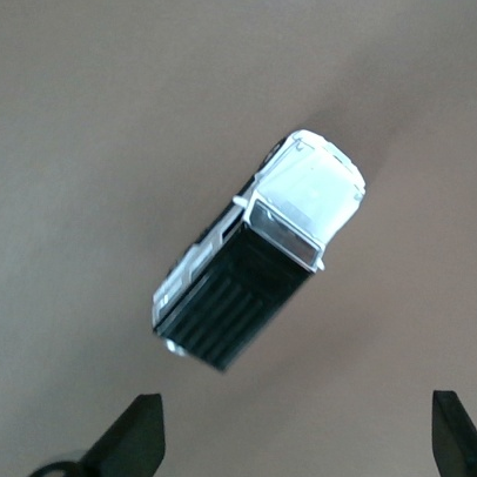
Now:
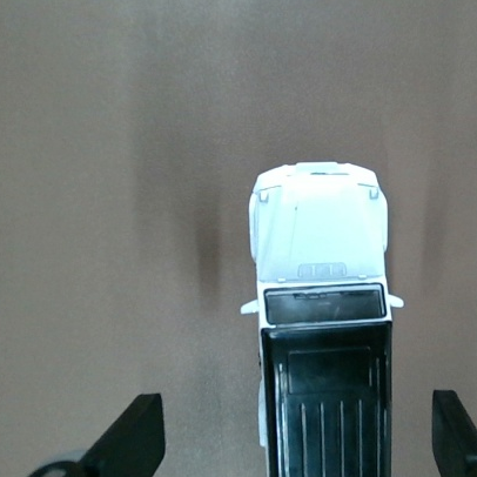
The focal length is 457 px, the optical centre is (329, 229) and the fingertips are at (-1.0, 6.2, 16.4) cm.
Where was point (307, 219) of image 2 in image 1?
[312, 179]
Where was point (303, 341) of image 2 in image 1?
[261, 244]
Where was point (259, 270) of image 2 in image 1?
[259, 186]
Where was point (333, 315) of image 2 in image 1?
[285, 244]
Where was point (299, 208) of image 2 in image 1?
[313, 170]
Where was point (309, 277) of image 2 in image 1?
[286, 213]
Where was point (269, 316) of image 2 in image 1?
[251, 216]
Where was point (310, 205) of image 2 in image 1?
[321, 173]
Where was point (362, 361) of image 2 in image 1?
[280, 279]
